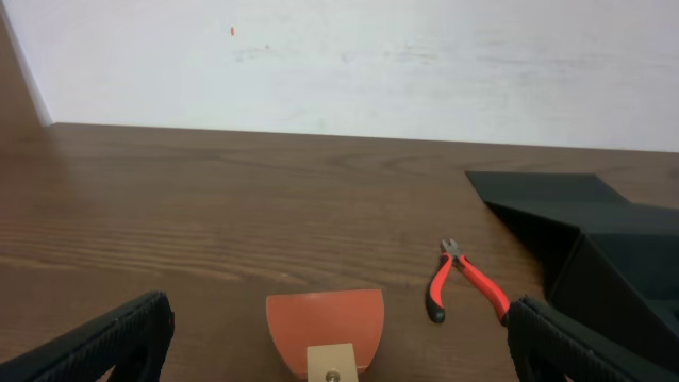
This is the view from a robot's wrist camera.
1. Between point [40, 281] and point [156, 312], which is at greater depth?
Point [40, 281].
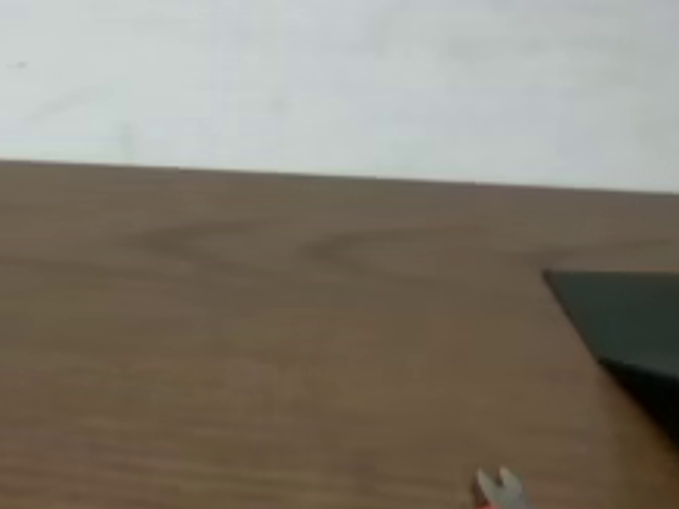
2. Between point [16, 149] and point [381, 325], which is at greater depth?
Point [16, 149].
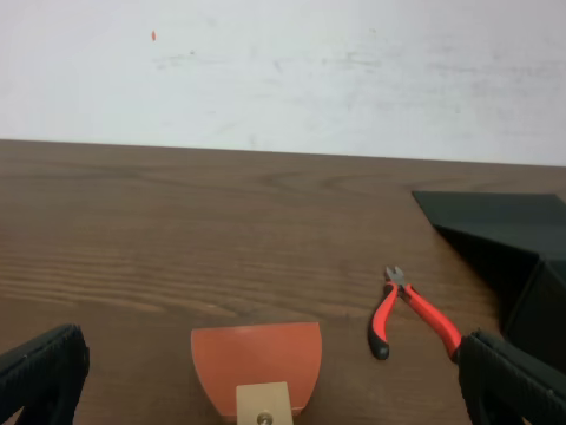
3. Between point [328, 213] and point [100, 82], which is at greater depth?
Point [100, 82].
